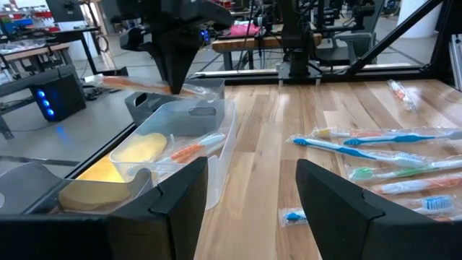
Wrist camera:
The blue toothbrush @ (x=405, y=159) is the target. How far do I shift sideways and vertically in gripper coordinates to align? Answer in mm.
right: 232 millimetres; down: 92 millimetres

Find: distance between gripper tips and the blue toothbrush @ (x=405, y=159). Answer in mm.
318 millimetres

